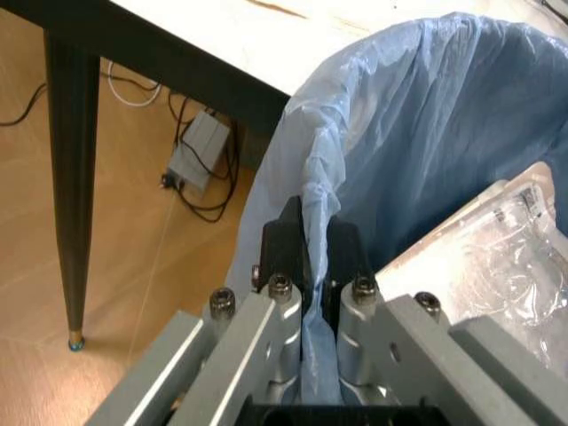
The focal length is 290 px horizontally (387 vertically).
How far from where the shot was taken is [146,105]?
1080 millimetres

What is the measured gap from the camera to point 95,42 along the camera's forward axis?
0.698 feet

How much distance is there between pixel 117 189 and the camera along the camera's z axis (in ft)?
2.988

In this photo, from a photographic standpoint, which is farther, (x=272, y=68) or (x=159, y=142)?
(x=159, y=142)

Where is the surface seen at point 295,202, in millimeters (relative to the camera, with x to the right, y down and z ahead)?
(6, -3, 122)

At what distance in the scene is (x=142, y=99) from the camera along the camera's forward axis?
1081 millimetres

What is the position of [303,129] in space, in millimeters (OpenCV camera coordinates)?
(9, -28, 130)

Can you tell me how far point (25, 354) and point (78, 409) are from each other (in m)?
0.159

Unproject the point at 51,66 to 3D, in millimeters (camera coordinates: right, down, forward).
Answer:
(-222, -106, 274)

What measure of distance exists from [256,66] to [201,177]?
0.836 metres

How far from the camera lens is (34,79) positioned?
946 millimetres

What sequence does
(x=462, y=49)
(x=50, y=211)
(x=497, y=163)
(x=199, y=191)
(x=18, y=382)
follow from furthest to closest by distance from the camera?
1. (x=199, y=191)
2. (x=50, y=211)
3. (x=18, y=382)
4. (x=497, y=163)
5. (x=462, y=49)

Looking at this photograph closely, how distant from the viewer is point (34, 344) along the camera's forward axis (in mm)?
682

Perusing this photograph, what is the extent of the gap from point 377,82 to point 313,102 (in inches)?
1.52

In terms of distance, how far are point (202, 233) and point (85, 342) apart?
38.7cm

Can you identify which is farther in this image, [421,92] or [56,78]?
[56,78]

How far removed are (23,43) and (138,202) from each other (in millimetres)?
598

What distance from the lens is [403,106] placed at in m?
0.170

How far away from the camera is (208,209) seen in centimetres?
100.6

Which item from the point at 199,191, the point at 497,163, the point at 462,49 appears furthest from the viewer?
the point at 199,191

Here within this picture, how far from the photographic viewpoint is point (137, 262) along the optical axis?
84.6 centimetres

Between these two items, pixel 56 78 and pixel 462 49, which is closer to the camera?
pixel 462 49
